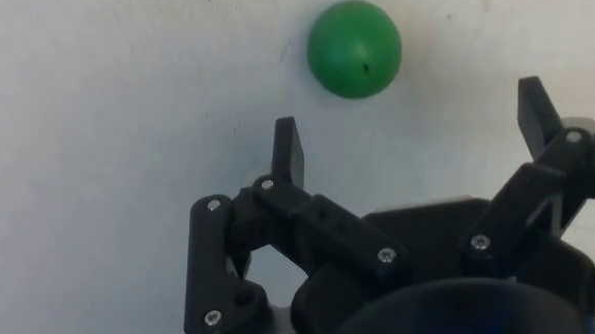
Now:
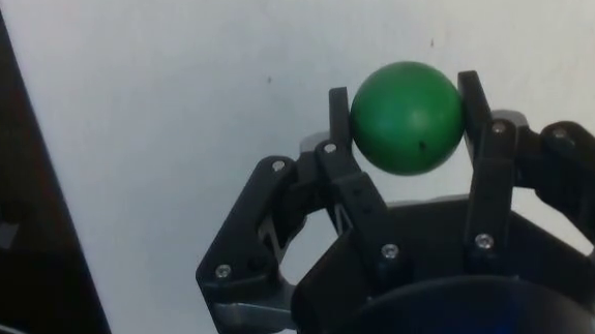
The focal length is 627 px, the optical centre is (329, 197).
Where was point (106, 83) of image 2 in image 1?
out of view
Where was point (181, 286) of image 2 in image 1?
out of view
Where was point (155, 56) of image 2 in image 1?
out of view
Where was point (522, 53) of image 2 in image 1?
out of view
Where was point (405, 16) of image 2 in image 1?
out of view
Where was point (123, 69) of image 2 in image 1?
out of view
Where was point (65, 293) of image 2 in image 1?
out of view
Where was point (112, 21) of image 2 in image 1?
out of view
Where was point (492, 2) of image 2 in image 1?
out of view
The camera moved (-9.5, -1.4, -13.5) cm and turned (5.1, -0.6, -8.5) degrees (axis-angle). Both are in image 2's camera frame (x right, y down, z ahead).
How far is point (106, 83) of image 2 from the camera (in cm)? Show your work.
Same point in image 1: out of view, so can't triangulate
Depth ≈ 45.4 cm
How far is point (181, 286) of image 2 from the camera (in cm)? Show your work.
Same point in image 1: out of view, so can't triangulate
Depth ≈ 55.6 cm
